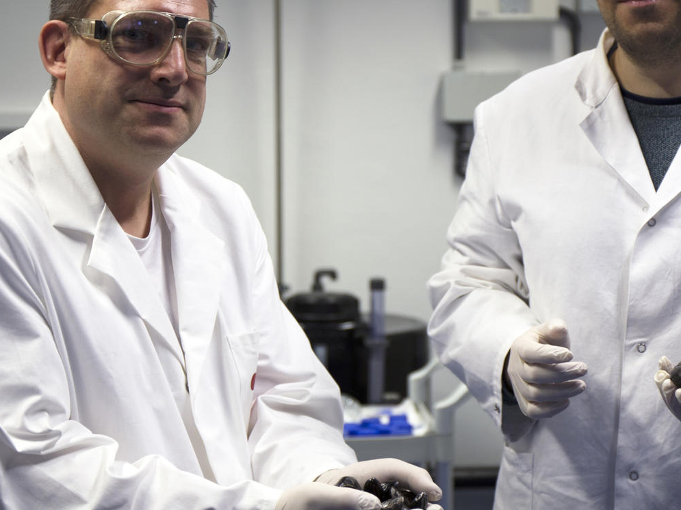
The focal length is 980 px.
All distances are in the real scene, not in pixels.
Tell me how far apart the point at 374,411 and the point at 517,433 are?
958mm

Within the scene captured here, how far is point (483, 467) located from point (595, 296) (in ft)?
7.00

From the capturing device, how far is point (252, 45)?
3248 mm

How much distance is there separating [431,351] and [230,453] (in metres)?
2.00

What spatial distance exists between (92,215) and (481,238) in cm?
62

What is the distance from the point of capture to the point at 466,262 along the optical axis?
153 centimetres

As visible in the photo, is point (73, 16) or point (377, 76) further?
point (377, 76)

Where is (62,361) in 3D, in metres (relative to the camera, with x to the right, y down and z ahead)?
(-0.29, 0.11, 1.05)

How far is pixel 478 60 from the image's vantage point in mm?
3272

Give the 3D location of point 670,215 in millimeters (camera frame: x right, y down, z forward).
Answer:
(452, -54, 1321)

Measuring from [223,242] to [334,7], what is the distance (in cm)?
214

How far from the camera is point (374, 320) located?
249cm

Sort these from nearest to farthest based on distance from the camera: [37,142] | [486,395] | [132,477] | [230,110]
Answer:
1. [132,477]
2. [37,142]
3. [486,395]
4. [230,110]

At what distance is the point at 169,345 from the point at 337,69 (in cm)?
227

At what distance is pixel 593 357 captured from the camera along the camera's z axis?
1.35m

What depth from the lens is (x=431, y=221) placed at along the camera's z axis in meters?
3.35

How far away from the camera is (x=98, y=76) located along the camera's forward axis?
3.67 feet

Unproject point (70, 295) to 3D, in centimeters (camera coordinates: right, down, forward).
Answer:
(-29, 4, 108)

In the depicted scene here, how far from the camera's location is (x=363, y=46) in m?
3.28

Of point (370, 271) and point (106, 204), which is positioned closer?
point (106, 204)

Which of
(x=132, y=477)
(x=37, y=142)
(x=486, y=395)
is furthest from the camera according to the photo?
(x=486, y=395)

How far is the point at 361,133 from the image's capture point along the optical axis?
3.31 m

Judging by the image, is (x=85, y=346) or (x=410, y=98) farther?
(x=410, y=98)
